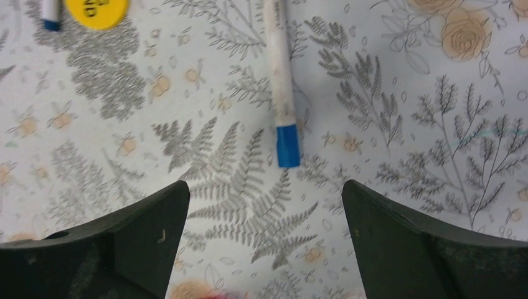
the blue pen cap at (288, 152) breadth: 1.6 cm
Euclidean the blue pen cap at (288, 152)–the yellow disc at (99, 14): 17.4 cm
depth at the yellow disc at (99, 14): 19.8 cm
